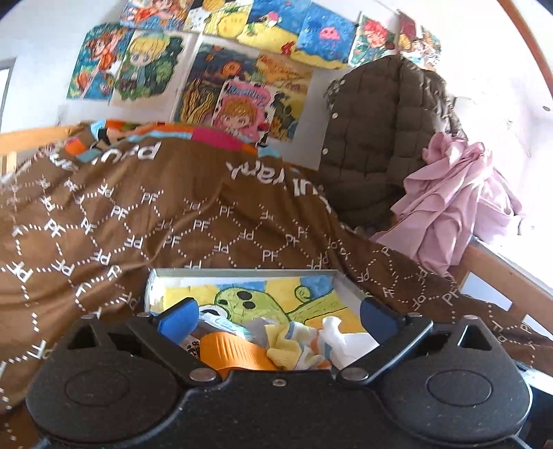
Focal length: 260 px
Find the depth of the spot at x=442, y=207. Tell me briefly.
Somewhere near 50.0 cm.
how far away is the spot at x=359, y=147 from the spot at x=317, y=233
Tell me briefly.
39.3 cm
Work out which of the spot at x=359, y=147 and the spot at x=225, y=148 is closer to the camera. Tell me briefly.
It looks like the spot at x=225, y=148 is nearer.
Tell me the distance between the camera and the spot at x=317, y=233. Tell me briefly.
Somewhere near 59.7 cm.
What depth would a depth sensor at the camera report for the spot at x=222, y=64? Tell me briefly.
Estimated at 88.8 cm.
